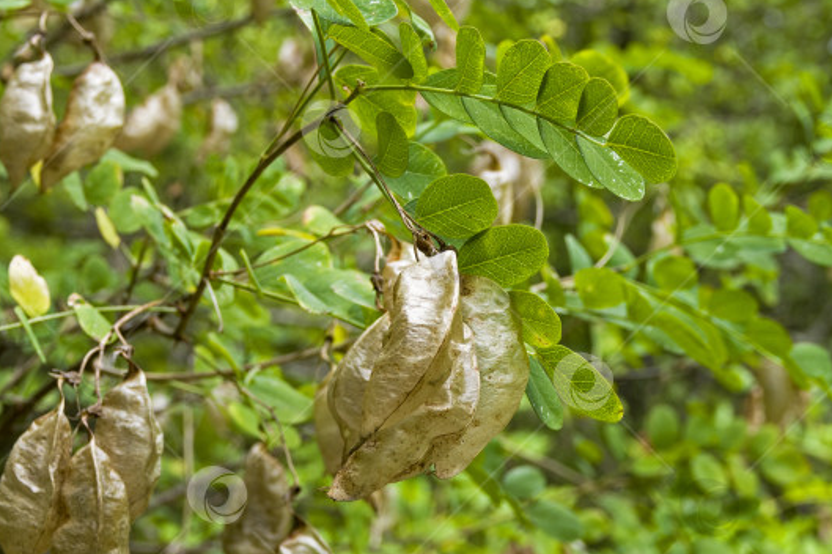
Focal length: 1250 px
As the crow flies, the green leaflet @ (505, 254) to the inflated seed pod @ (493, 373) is 0.034 m.
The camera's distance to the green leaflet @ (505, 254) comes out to 0.335 m.
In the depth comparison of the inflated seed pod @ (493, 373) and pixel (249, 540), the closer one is the inflated seed pod @ (493, 373).
